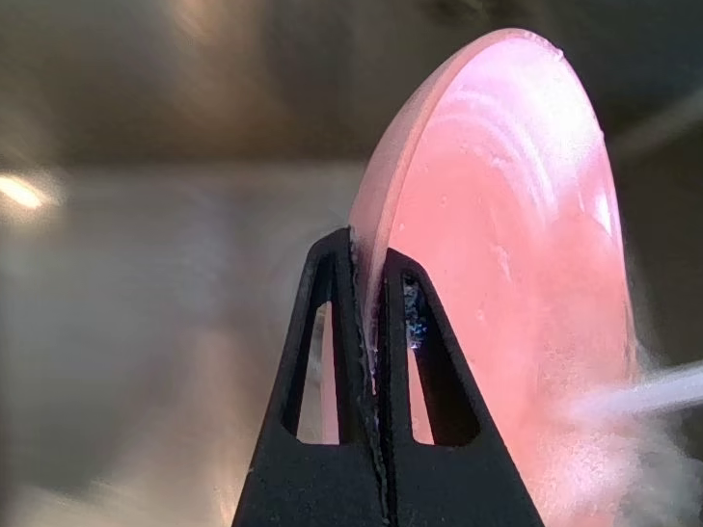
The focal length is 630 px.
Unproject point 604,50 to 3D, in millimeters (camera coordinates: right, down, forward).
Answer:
(135, -114, 353)

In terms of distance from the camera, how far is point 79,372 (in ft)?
1.117

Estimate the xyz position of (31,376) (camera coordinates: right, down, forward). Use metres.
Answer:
(-0.174, 0.061, 0.328)

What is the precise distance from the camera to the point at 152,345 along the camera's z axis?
0.360 meters

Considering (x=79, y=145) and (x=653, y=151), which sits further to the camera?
(x=653, y=151)

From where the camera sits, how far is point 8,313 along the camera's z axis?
329 millimetres

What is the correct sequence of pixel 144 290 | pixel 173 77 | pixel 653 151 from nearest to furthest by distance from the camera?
1. pixel 173 77
2. pixel 144 290
3. pixel 653 151

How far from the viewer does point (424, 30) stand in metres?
0.295

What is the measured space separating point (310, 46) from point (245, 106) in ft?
0.180

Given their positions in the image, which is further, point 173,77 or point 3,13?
point 173,77

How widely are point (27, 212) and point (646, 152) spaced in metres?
0.452

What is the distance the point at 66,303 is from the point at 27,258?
0.033 meters

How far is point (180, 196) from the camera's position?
385 millimetres

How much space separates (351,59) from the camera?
305 millimetres

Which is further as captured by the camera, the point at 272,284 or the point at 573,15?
the point at 272,284

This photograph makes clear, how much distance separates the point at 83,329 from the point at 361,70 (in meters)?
0.208

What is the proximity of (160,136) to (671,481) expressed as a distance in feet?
1.465

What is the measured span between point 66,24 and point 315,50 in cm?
10.8

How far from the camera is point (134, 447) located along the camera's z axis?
0.343 m

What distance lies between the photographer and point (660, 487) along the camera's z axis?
19.30 inches

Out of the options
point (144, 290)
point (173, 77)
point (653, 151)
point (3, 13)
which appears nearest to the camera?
point (3, 13)

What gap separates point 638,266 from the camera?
53.5 centimetres

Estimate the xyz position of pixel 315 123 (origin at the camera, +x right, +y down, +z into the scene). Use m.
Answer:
(-0.021, -0.080, 0.362)
